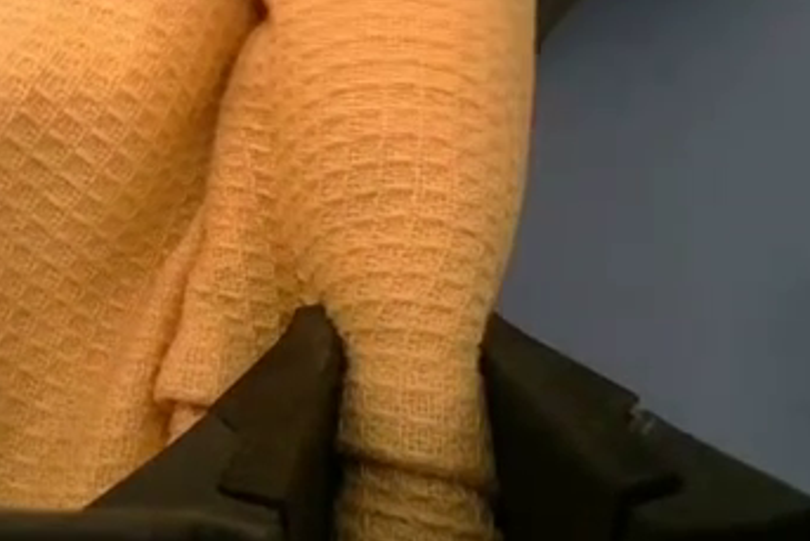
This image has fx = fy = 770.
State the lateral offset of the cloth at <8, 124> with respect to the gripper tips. 2.2 in to the left
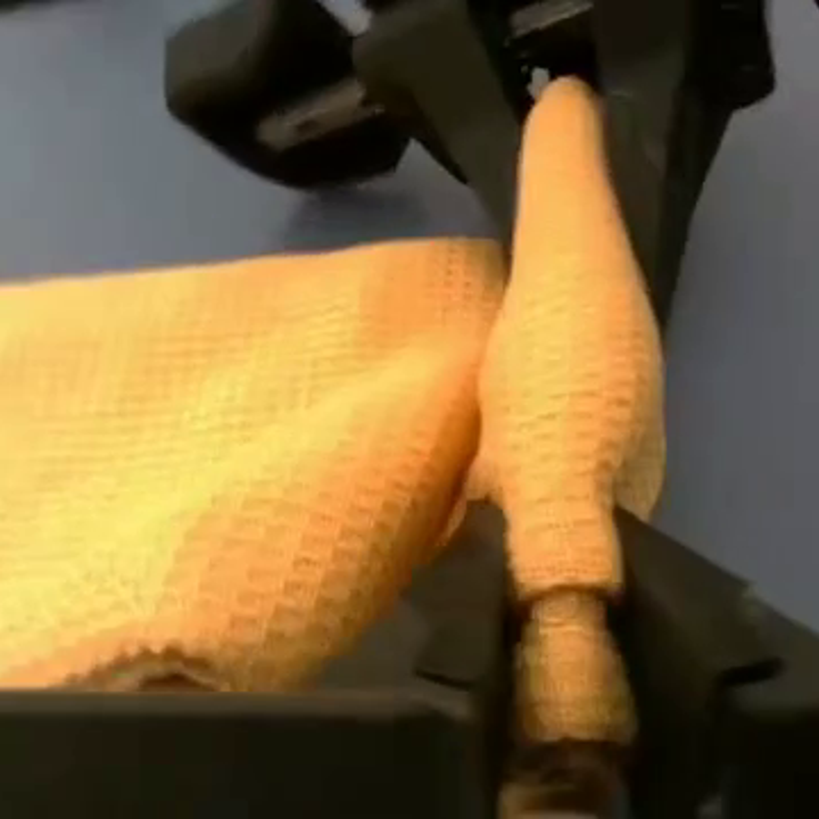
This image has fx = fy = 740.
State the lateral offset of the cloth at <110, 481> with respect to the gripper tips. 3.5 in to the left
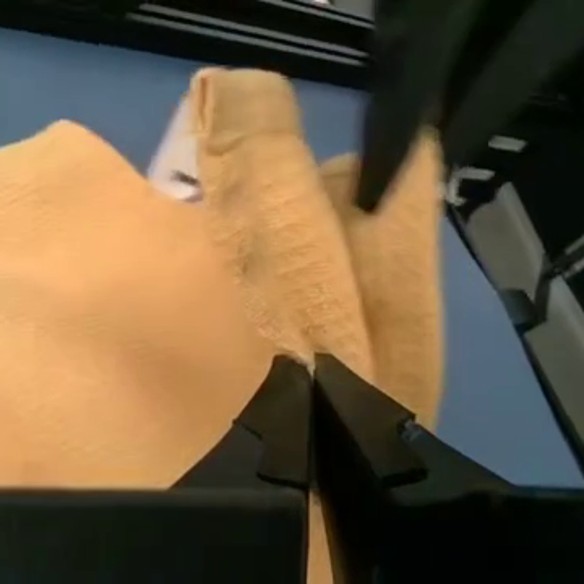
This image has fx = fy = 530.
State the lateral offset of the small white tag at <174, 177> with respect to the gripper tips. 2.1 in to the left
